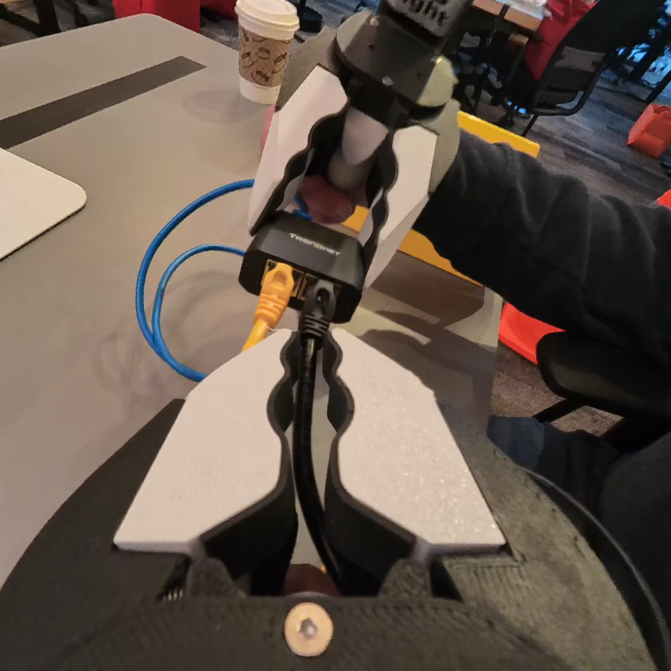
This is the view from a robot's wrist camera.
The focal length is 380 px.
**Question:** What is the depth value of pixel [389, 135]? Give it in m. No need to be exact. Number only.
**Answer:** 0.22

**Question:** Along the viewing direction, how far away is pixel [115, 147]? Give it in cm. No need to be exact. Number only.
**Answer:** 47

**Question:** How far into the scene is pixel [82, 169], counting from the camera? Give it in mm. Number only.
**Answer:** 422

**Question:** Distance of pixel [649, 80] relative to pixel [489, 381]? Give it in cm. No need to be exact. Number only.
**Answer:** 719

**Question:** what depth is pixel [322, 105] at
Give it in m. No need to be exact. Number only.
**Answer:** 0.21

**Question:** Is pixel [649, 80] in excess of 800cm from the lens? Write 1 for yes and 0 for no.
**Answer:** 0

